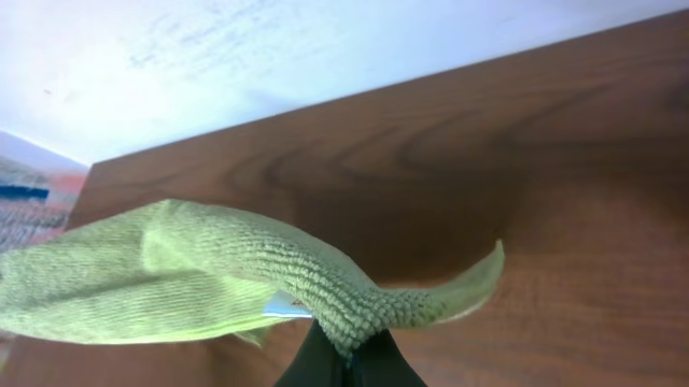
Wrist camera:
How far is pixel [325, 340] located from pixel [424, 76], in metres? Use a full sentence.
Taking depth into account, pixel [325, 340] and pixel [424, 76] are 0.419 meters apart.
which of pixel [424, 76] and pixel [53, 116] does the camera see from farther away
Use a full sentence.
Between pixel [424, 76] and pixel [53, 116], the greater distance from the camera belongs to pixel [53, 116].
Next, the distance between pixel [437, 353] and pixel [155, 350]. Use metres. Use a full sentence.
The distance from pixel [437, 353] to pixel [155, 350] is 0.393 meters.
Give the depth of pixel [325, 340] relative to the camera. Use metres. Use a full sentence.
The camera sees pixel [325, 340] at a depth of 0.067 meters.
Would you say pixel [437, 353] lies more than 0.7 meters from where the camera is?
nope
